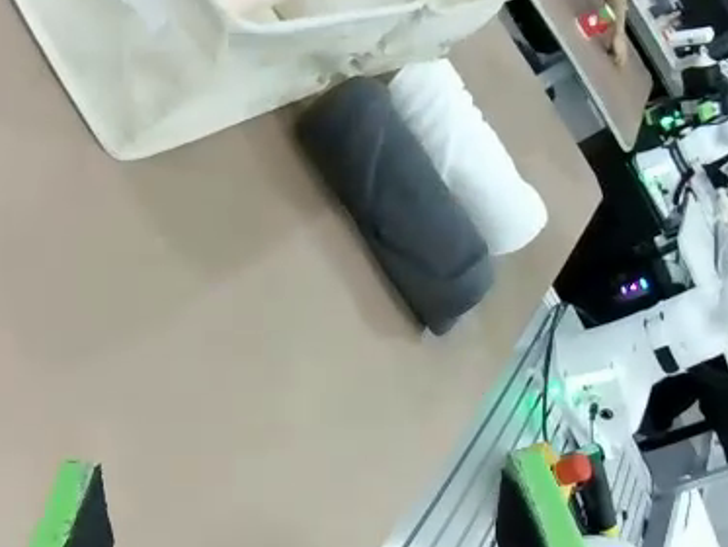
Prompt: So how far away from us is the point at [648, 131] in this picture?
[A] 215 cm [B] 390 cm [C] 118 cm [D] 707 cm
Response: [A] 215 cm

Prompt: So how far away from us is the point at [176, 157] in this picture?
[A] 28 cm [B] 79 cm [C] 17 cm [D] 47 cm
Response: [D] 47 cm

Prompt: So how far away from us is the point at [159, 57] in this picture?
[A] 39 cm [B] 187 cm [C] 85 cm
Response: [A] 39 cm

